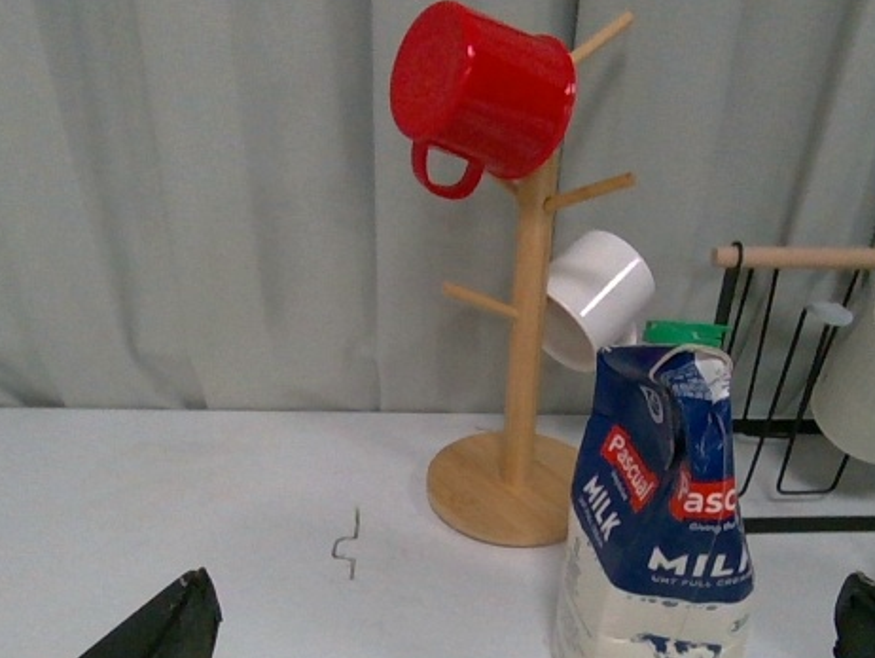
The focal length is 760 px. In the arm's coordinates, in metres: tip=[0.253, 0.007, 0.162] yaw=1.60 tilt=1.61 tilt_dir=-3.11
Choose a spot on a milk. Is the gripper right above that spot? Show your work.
Milk: at (656, 524)
Going straight down, the gripper lands: below the picture
Offset right in the picture ≈ 0.077 m
Offset up in the picture ≈ 0.159 m
Picture right, in the arm's axes = (cos(yaw), sin(yaw)) = (cos(1.60), sin(1.60)) = (-0.029, 1.000)
Picture up, in the arm's axes = (-sin(yaw), cos(yaw)) = (-1.000, -0.029)
Move = offset right × picture right + offset up × picture up = 0.077 × (-0.029, 1.000) + 0.159 × (-1.000, -0.029) = (-0.161, 0.072) m
New position = tip + move = (0.253, 0.007) + (-0.161, 0.072) = (0.092, 0.079) m
Distance to move = √((-0.161)² + 0.072²) = 0.176 m
Lined up (within 0.02 m)? 0.176 ≥ 0.02, so no
